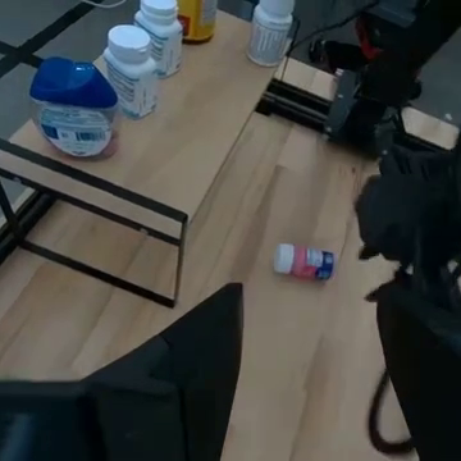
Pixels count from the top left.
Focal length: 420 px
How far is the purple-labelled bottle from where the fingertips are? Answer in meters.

0.442

